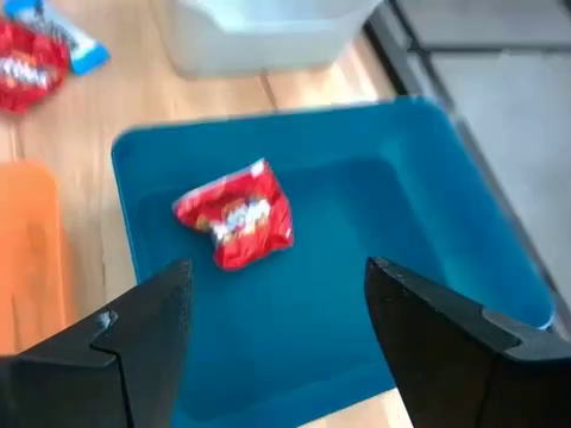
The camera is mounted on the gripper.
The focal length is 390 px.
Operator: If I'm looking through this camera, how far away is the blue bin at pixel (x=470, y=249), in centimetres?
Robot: Depth: 31.4 centimetres.
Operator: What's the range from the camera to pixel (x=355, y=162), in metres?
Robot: Estimated at 0.353 metres.
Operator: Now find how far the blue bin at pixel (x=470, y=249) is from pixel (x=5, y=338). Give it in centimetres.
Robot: Straight line: 33.0 centimetres.
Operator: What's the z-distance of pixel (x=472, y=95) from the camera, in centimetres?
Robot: I'd say 180.8 centimetres.
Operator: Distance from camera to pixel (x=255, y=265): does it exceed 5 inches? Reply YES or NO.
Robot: YES.
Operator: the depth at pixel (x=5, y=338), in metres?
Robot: Pixel (x=5, y=338) sits about 0.220 metres away.
